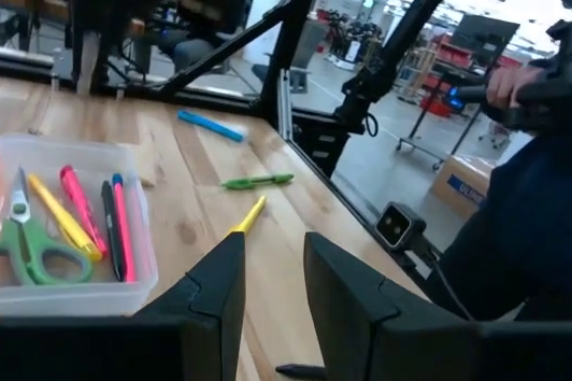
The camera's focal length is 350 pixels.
Would pulling the yellow marker at (x=76, y=236) to the right bring it closer to the centre of the photo?
A) yes
B) no
A
Suppose the picture is rotated 360 degrees. Which side of the gripper would the green-handled scissors at (x=24, y=244) then be on, right or left?
A) left
B) right
A
